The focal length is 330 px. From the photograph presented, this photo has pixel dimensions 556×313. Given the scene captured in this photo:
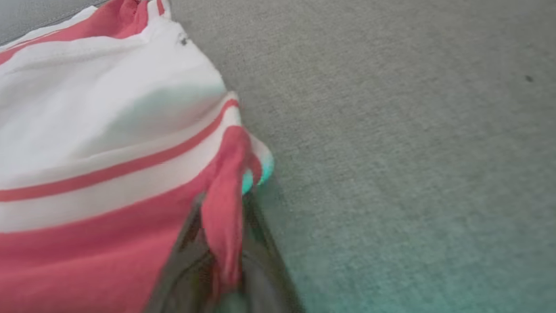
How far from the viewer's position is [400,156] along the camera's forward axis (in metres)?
0.108

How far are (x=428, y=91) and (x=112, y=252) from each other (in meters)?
0.116

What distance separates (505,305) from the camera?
80 mm

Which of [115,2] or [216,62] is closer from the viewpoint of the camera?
[216,62]

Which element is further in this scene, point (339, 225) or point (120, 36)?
point (120, 36)

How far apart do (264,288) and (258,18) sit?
0.492 feet

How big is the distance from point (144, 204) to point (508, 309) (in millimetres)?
93

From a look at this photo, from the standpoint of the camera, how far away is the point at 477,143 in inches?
4.28

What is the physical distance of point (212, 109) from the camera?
111mm

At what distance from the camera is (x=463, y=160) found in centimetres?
10.5

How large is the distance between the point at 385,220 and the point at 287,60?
0.083 metres

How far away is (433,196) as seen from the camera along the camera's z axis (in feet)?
0.322

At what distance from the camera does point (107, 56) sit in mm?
147

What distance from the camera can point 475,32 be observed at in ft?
0.480

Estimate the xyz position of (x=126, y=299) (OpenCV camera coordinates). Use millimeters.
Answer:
(-39, 37, 80)

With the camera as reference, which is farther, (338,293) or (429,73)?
(429,73)

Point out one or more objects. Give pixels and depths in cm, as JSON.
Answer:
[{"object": "garment", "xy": [25, 175], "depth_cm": 9.4}]

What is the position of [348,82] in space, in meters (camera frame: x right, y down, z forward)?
(0.026, -0.028, 0.134)
